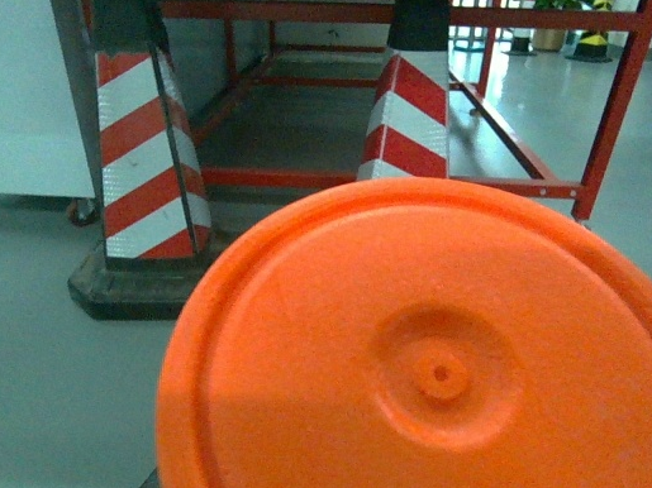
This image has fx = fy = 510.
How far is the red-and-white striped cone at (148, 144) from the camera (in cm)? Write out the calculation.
Real size: about 59.4 cm
Endpoints: (135, 317), (159, 10)
Apparent size = sqrt((159 - 135)^2 + (317 - 10)^2) = 308 px
Depth = focal length * real size / apparent size = 510 * 59.4 / 308 = 98.4 cm
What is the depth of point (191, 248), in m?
1.067
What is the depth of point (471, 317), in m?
0.081
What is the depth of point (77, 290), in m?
1.055
